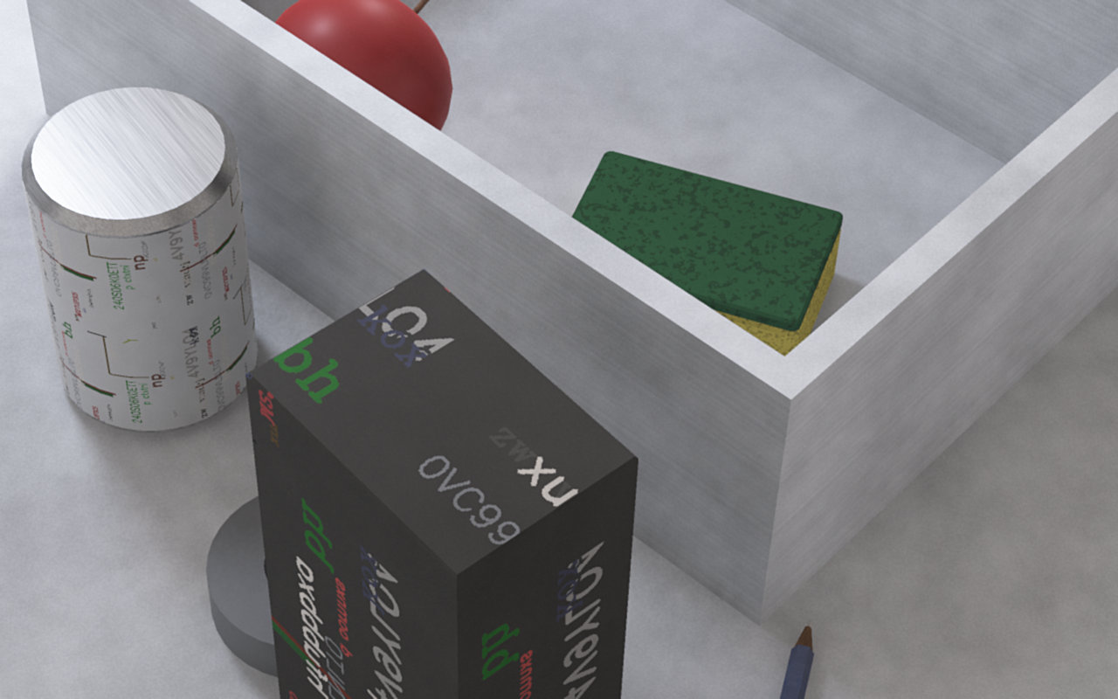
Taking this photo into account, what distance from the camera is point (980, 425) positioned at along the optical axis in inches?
36.33

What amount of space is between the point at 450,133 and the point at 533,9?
0.09 m

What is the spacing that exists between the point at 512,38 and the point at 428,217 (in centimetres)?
21.8

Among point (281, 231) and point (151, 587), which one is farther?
point (281, 231)

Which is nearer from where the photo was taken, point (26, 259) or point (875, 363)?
point (875, 363)

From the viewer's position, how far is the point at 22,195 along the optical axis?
39.07 inches

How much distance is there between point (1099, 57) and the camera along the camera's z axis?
945 millimetres

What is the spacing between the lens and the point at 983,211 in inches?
32.59

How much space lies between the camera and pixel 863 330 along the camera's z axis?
31.11 inches

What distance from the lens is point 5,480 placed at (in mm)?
895

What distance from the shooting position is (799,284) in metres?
0.92

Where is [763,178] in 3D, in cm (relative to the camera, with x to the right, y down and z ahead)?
(8.3, -6.9, 100.4)

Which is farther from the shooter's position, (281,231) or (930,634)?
(281,231)

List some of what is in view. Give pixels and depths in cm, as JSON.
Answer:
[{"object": "sponge", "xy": [720, 243], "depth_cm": 93.2}]

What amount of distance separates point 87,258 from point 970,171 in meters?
0.37

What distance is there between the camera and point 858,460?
33.37 inches

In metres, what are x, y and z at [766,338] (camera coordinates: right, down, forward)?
(0.077, -0.004, 0.916)

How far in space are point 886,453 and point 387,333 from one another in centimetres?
23.4
